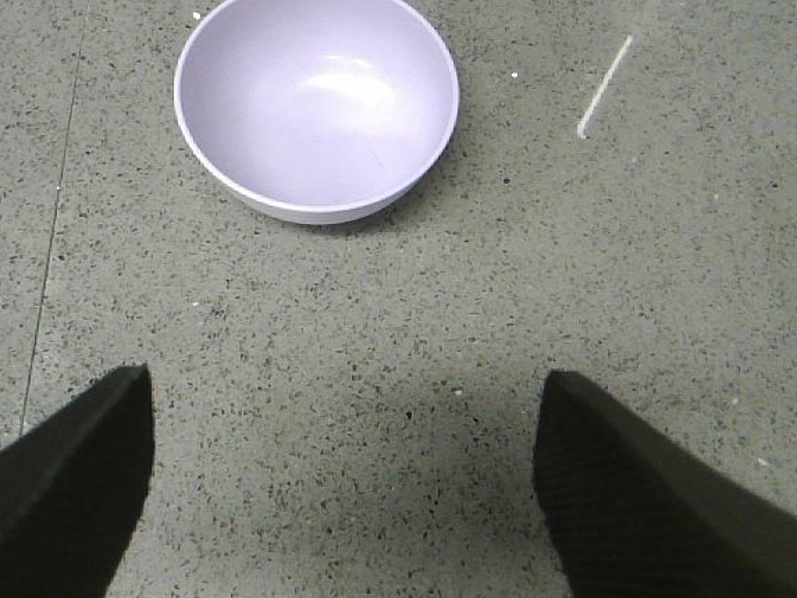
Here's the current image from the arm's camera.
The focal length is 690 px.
Q: Are you pointing at the bowl closely enough that the miss is under 1.1cm?
A: nope
Q: What's the along-axis gap between the gripper tips and the bowl? (Unit: centimetres)
A: 28.1cm
